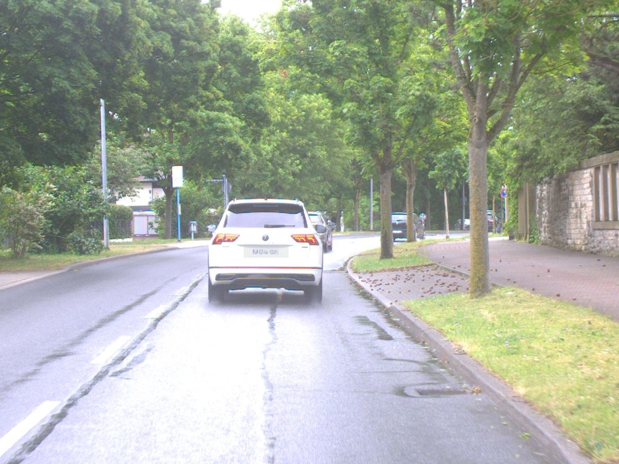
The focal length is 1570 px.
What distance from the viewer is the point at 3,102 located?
36.8 meters

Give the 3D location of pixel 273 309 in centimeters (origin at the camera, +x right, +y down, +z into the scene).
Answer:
(-54, 116, 2368)

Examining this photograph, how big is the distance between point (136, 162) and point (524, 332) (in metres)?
51.4

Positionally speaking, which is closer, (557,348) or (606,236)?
(557,348)

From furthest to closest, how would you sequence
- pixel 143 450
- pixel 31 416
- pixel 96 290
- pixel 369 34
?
pixel 369 34, pixel 96 290, pixel 31 416, pixel 143 450

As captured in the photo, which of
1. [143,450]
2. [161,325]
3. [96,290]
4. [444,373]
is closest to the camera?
[143,450]

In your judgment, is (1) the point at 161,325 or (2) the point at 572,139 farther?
(2) the point at 572,139

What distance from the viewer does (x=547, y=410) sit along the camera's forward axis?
11.1 m

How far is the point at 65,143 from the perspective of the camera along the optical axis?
38016mm

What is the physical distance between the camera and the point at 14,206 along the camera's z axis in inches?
1727

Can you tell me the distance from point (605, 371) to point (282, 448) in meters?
4.09

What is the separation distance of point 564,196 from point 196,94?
1680 centimetres

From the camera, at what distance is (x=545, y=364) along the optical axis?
13.9 metres

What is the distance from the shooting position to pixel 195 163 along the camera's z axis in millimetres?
73633

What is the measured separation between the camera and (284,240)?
23808 mm

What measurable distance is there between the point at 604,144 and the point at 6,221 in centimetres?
1642

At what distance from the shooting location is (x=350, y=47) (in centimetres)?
3948

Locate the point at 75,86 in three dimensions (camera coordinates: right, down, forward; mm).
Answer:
(-5256, -3240, 35171)

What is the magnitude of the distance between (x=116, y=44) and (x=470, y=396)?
25.8m

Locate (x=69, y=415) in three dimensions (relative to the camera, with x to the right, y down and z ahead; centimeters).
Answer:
(-177, 134, 1157)

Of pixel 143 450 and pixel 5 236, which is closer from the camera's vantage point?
pixel 143 450

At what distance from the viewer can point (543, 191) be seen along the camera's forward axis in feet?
150

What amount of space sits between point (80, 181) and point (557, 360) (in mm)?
33632
